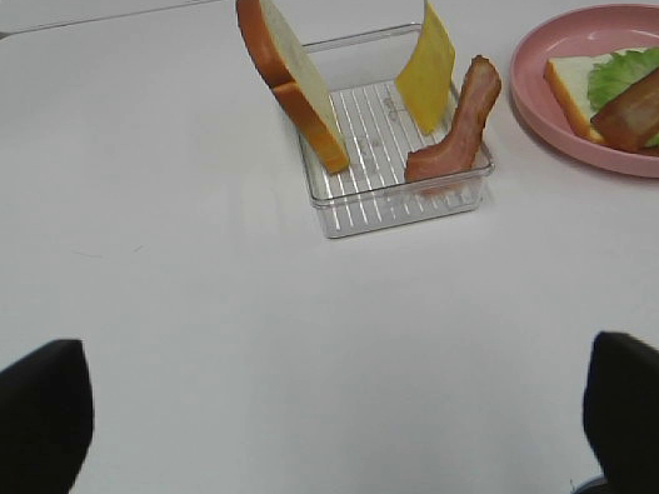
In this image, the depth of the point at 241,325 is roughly 42.5 cm.
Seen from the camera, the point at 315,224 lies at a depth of 47.4 cm.
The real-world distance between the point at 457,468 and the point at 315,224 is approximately 20.2 cm.
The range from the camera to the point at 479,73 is 42.5 cm.
